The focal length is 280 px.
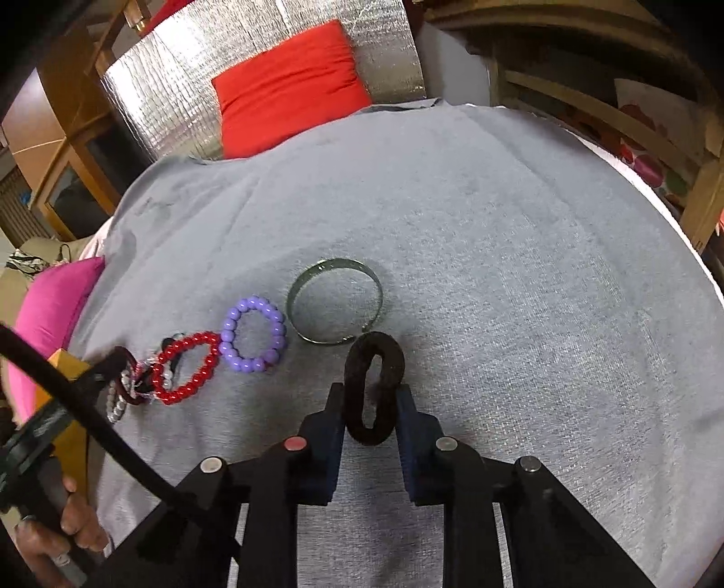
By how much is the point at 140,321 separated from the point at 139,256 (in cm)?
22.3

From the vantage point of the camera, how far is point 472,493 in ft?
0.17

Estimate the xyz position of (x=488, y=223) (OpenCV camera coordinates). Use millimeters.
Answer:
(91, -70, 185)

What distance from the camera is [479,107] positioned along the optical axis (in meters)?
0.32

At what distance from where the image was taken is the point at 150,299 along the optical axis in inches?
10.65

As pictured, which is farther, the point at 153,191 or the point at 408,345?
the point at 153,191

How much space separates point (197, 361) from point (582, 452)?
252 millimetres

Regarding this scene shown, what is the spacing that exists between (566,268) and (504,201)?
3.13 inches

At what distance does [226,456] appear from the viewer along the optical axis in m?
0.14

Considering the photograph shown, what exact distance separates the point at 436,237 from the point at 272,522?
0.19 m

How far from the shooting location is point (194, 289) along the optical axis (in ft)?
0.78

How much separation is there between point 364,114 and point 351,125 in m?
0.07

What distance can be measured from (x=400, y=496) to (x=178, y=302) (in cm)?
26.2

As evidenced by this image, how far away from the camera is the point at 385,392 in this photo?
119 millimetres

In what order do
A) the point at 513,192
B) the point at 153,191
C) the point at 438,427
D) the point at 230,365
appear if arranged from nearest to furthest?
the point at 438,427, the point at 230,365, the point at 513,192, the point at 153,191

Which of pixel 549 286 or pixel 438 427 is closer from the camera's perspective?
pixel 438 427

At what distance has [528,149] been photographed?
0.23 meters

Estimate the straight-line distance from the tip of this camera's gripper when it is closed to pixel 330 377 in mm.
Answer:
32

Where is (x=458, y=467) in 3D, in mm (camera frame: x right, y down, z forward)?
(24, 39, 63)

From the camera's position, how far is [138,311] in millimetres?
268

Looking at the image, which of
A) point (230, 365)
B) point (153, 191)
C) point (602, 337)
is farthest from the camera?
point (153, 191)

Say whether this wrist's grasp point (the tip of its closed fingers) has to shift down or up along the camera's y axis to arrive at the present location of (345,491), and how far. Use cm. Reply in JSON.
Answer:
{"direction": "down", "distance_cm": 4.6}

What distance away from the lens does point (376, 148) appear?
30.6 centimetres

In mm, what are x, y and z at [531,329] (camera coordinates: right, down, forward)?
(91, 6, 136)

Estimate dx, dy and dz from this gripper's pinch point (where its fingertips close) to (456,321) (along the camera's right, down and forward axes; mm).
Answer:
(50, -35, 23)

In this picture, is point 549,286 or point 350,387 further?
point 549,286

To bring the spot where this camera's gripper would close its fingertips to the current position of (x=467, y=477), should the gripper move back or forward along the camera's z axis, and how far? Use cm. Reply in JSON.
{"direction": "back", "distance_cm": 7.0}
